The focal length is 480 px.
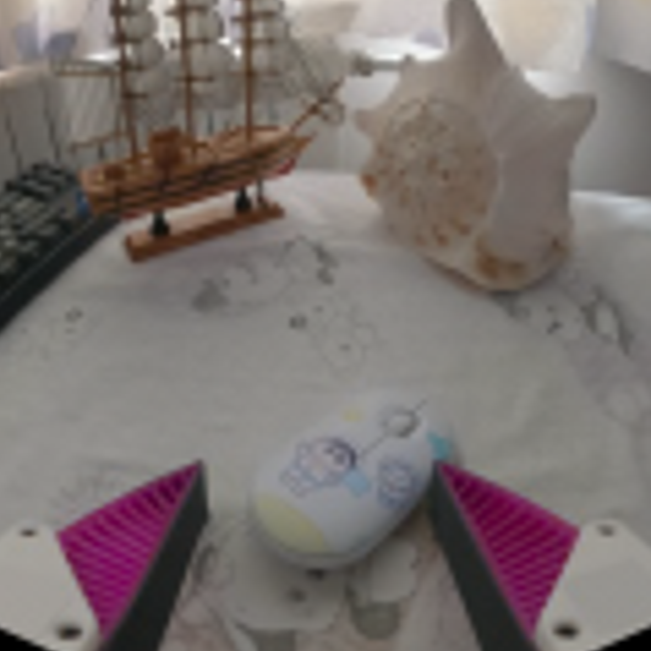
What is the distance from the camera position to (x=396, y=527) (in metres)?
0.194

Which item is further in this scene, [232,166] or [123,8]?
[232,166]

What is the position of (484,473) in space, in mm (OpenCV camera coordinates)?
(76, 72, 214)

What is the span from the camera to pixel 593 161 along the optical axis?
0.666m

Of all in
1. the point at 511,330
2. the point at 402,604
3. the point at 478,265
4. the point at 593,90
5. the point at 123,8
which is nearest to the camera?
the point at 402,604

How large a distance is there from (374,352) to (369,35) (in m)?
0.460

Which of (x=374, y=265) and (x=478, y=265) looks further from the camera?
(x=374, y=265)

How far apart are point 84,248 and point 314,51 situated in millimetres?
372

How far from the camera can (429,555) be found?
0.605 ft

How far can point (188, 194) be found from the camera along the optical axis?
32.4 cm

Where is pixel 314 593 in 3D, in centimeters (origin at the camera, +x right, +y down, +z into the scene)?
(-0.4, 10.9, 17.2)

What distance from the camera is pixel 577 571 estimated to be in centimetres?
8.4

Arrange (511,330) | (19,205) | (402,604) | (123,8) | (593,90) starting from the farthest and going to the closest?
(593,90), (19,205), (511,330), (123,8), (402,604)

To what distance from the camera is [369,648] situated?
15.3 cm

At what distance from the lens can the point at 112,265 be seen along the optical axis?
33.9cm

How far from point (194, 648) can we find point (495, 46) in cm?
38.9

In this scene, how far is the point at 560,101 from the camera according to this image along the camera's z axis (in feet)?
0.853

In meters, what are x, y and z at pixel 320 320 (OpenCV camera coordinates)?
(-0.003, -0.003, 0.298)

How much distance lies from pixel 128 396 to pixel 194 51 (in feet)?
0.725

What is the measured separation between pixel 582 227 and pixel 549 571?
38.6 cm

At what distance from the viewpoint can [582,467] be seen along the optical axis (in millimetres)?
212

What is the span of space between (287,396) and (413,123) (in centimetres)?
20.9

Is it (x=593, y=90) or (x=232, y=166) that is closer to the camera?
(x=232, y=166)
